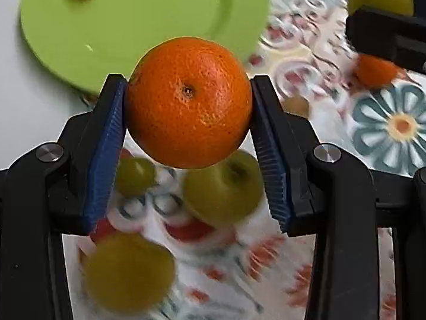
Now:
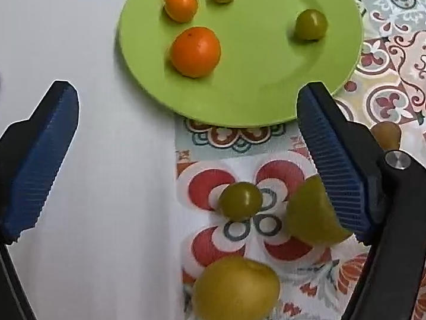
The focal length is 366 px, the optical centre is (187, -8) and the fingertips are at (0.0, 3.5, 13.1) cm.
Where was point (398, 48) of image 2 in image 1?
[310, 23]
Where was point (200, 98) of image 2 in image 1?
[96, 70]
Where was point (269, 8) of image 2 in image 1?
out of view
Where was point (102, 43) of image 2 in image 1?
[5, 19]
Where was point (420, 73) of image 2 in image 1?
[334, 49]
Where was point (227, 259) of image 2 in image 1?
[121, 238]
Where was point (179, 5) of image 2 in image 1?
out of view
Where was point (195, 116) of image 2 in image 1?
[90, 88]
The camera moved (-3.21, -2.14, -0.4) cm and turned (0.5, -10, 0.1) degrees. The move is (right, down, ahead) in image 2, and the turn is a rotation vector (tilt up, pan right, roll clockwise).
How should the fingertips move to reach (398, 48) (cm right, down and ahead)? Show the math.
Same point in image 1: (310, 23)
Lens distortion: too large to triangulate
Depth by eye: about 30.0 cm
Right of the camera: about 19.8 cm
Down from the camera: about 5.3 cm
Offset = (right, down, depth) - fingertips = (19.8, 5.3, 30.0) - (0.0, 3.5, 13.1) = (19.8, 1.8, 16.9) cm
Between the fingers? no
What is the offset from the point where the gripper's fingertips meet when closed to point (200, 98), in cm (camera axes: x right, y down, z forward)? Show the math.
Same point in image 1: (96, 70)
Lens distortion: too large to triangulate
Depth by eye: about 27.1 cm
Right of the camera: about 1.0 cm
Down from the camera: about 8.1 cm
Offset = (right, down, depth) - fingertips = (1.0, 8.1, 27.1) - (0.0, 3.5, 13.1) = (1.0, 4.6, 14.0) cm
Between the fingers? no
